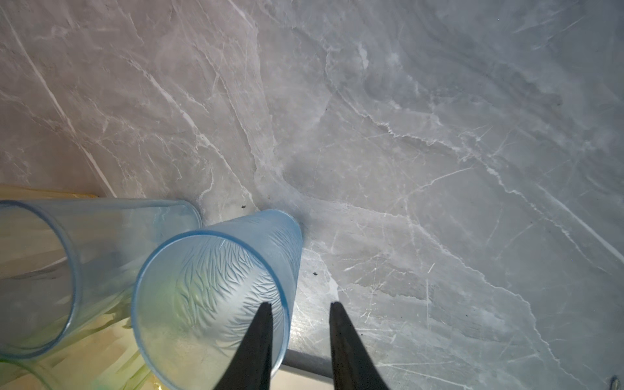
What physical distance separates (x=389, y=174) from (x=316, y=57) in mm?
140

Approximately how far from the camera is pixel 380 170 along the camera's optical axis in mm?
233

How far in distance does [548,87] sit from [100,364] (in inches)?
17.11

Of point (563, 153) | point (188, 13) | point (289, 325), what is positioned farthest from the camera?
point (188, 13)

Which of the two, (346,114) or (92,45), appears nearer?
(346,114)

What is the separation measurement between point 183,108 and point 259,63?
0.327ft

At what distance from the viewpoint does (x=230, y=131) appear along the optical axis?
0.25m

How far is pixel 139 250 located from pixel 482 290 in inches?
12.47

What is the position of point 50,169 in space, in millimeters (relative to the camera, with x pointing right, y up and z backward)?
(-318, 22, -274)

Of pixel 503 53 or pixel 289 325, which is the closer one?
pixel 289 325

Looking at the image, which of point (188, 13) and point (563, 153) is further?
point (188, 13)

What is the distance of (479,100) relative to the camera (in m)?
0.22

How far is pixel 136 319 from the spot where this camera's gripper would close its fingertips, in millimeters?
87

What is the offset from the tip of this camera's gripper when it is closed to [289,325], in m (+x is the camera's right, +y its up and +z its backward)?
(-0.006, -0.010, -0.009)

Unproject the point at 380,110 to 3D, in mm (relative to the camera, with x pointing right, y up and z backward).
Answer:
(80, 78, -230)

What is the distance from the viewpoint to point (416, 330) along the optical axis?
0.774 feet

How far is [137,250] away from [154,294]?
0.181 feet

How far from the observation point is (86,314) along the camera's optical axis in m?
0.13

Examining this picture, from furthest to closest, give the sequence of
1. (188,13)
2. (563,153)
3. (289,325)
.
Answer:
(188,13), (563,153), (289,325)

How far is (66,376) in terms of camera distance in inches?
5.13

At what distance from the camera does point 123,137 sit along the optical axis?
0.26m

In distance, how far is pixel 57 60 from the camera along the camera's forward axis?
0.27 meters

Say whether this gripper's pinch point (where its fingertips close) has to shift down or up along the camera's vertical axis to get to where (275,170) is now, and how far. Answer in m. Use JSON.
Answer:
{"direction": "up", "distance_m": 0.069}

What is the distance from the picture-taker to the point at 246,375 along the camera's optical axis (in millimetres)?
60

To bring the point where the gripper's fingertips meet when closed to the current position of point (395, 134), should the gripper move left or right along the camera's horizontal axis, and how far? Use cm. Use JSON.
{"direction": "right", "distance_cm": 9.6}

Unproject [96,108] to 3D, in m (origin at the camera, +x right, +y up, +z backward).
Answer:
(-0.251, 0.091, -0.263)

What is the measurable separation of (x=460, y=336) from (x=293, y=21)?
361mm
